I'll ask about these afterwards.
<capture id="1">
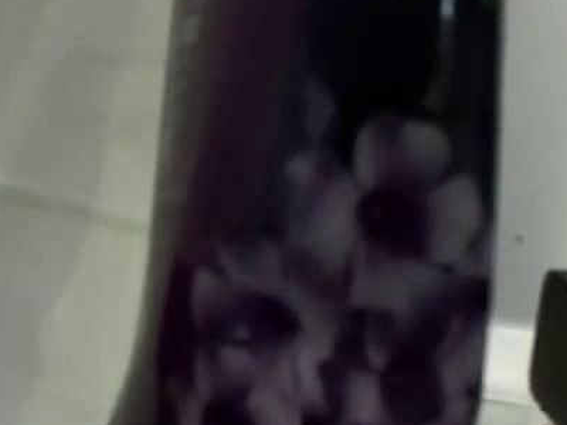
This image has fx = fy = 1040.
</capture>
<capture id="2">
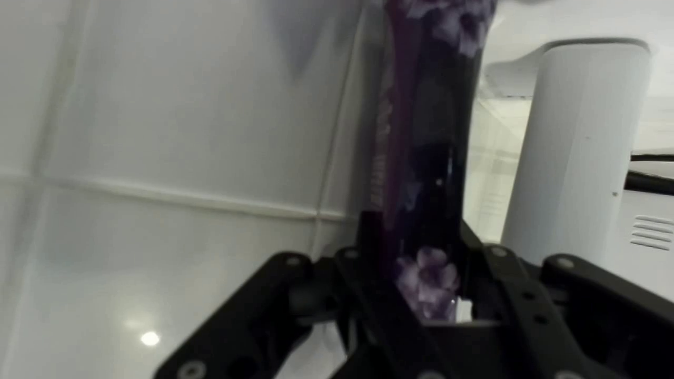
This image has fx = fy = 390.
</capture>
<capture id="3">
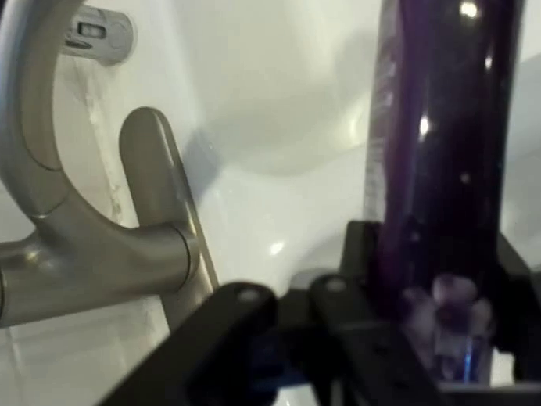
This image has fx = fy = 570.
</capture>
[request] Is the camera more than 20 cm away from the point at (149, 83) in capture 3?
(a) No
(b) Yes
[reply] b
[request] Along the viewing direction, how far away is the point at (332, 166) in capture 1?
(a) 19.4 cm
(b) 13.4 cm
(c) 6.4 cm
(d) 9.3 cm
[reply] b
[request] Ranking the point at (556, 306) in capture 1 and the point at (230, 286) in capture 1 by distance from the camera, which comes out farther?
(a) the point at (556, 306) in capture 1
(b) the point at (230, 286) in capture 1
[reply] a
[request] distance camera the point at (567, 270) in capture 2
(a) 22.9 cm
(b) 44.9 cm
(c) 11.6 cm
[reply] c
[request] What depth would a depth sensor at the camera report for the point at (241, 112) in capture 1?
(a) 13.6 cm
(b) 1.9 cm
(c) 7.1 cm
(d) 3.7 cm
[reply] a
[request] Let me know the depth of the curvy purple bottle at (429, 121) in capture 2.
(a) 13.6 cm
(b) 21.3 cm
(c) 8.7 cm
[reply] a
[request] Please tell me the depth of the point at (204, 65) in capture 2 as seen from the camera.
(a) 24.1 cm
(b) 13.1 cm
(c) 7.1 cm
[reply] b
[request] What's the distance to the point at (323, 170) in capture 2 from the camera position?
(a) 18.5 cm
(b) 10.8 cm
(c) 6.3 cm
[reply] a
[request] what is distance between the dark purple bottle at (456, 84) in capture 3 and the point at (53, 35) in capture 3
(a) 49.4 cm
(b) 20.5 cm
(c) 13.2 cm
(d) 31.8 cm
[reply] b
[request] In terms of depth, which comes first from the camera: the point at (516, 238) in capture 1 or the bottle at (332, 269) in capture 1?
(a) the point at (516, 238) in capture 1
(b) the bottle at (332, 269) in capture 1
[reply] b
